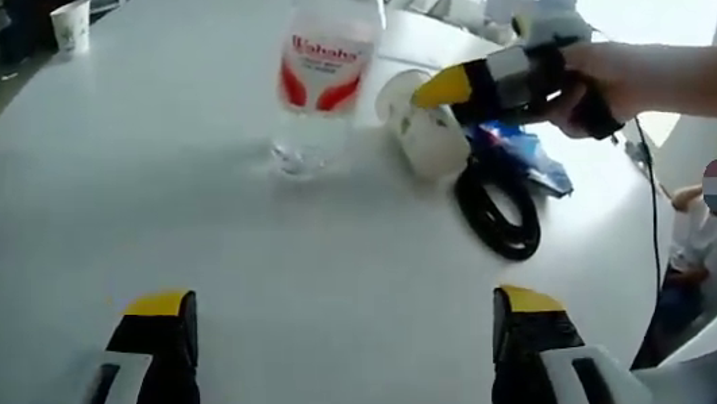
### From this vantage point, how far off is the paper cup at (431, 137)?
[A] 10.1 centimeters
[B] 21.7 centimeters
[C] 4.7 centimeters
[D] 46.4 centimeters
B

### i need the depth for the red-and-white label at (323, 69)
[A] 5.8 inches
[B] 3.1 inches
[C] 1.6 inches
A

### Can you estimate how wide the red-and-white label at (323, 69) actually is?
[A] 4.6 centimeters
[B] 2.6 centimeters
A

